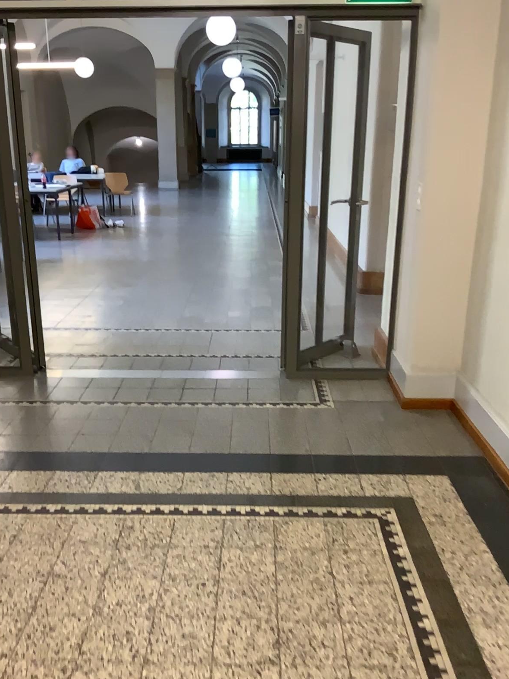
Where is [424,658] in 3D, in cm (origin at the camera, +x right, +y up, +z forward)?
(51, -95, 205)

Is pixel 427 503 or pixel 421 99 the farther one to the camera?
pixel 421 99

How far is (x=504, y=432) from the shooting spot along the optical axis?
125 inches

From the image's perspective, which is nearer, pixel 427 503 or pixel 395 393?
pixel 427 503

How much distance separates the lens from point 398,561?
2.52 m

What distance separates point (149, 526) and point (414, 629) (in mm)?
1101

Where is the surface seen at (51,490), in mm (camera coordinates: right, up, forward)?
(-891, -665, 2999)

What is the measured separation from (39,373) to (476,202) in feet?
9.21

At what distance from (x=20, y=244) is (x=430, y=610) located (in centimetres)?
350

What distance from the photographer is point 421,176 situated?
3748 millimetres

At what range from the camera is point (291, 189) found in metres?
4.11

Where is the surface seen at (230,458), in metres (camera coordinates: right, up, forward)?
(-0.12, -0.57, 3.32)

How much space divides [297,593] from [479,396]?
168 cm

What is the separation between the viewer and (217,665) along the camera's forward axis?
2.02 meters

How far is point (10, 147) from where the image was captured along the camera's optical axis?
4.16m

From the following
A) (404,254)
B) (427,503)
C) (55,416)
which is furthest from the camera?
(404,254)

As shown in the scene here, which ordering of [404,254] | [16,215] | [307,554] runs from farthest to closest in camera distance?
[16,215] > [404,254] > [307,554]

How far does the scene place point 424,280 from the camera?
3794 millimetres

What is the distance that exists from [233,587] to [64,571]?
609 mm

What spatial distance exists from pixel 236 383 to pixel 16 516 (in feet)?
5.85

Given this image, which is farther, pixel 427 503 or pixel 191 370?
pixel 191 370

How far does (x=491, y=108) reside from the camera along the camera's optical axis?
11.2 ft

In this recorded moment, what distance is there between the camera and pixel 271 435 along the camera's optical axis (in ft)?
11.7
